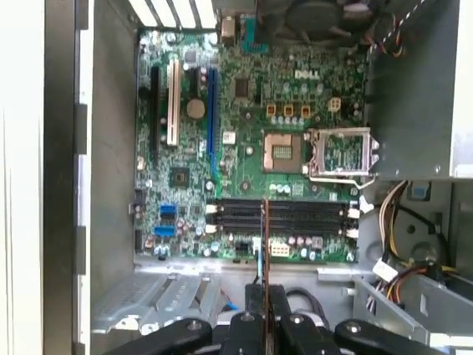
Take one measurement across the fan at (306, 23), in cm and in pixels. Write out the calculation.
Real size ≈ 9.1 cm
Opposite edges: (257, 23), (372, 23)
Size in the image = 372 − 257 = 115 px
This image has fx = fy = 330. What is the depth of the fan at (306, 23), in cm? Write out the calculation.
Depth = focal length × real size ÷ size in the image = 330 × 9.1 ÷ 115 = 26.1 cm
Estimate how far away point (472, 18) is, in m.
0.211
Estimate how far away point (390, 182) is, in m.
0.370
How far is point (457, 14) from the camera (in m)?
0.214
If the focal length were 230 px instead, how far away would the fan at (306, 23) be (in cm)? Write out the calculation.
Depth = focal length × real size ÷ size in the image = 230 × 9.1 ÷ 115 = 18.2 cm
